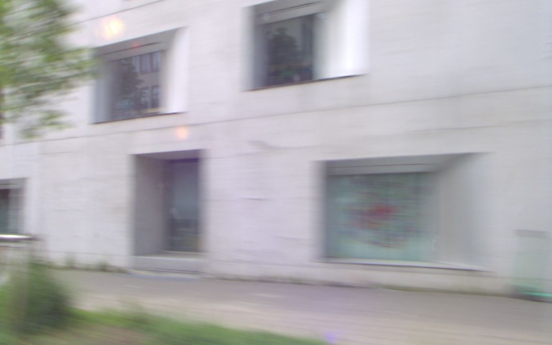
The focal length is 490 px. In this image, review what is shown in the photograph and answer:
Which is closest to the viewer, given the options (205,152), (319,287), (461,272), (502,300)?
(502,300)

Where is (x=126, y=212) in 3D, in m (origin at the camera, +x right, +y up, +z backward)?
(-4.06, -1.05, -13.21)

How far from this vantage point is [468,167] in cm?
960

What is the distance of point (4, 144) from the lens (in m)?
15.9

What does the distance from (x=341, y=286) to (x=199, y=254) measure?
4971 millimetres

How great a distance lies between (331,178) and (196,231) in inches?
239

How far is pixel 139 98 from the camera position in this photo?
678 inches

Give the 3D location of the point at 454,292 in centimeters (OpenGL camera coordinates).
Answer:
(334, -218, -937)

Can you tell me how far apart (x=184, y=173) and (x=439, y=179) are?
7513mm

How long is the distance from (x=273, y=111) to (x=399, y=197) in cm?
334

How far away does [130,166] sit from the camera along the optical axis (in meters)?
13.3

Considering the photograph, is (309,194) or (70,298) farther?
(309,194)

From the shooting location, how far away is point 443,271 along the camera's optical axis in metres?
9.51

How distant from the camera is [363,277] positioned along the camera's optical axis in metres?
10.2

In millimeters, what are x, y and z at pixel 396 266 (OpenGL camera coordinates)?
(2386, -1806, -9894)

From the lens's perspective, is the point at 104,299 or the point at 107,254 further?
the point at 107,254

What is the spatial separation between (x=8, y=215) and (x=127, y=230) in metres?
6.03

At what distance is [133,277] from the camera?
39.4ft

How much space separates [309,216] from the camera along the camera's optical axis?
35.4ft

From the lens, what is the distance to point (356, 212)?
10968 millimetres

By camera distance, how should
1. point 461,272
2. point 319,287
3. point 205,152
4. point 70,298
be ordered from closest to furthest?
point 70,298 < point 461,272 < point 319,287 < point 205,152

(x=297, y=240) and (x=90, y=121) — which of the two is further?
(x=90, y=121)

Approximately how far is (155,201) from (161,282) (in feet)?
11.3
